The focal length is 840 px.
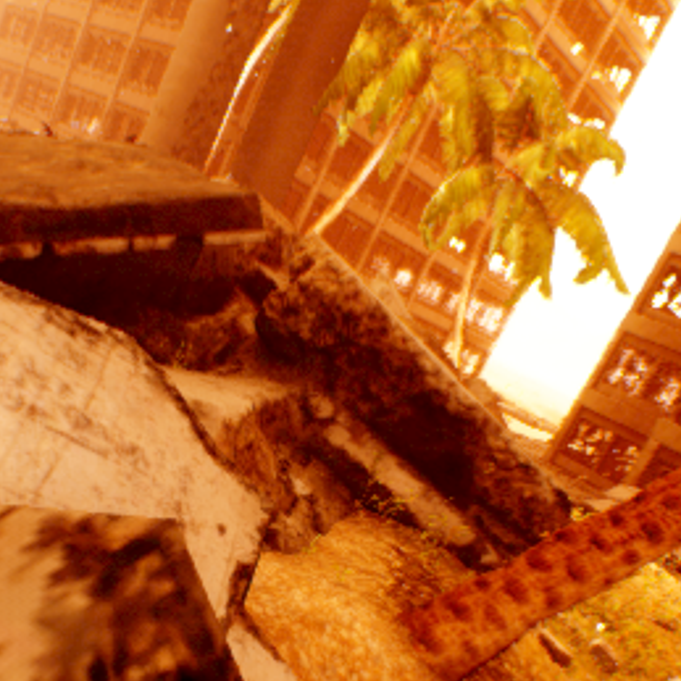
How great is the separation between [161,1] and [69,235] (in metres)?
40.7

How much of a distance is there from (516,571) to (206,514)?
8.38ft

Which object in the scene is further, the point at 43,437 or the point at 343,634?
the point at 343,634

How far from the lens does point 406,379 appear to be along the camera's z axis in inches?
282

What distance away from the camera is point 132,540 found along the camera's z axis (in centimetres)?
97

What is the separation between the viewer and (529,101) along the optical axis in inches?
840

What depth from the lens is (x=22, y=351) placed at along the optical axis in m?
2.71

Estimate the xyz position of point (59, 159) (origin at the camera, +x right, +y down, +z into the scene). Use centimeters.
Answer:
(-223, -136, 683)

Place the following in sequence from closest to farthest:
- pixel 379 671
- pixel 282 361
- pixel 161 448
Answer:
pixel 161 448 < pixel 379 671 < pixel 282 361

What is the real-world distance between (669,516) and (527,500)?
2.43 m

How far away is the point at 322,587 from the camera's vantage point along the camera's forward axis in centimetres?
491

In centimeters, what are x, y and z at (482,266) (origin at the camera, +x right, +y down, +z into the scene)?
(795, -370, 5188)

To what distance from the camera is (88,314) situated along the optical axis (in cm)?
739

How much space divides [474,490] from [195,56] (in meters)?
16.7

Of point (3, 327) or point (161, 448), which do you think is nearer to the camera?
point (3, 327)

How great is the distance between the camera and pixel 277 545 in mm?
5440

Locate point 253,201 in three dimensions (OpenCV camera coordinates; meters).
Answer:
(-0.67, -0.96, 6.49)

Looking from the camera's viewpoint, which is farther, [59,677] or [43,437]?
[43,437]

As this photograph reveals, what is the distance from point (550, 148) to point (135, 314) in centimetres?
1410

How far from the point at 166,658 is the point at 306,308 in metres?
6.30

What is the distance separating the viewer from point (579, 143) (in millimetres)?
20630

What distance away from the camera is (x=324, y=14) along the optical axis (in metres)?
23.2

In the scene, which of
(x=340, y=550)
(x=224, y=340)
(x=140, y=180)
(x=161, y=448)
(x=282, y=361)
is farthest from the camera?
(x=224, y=340)
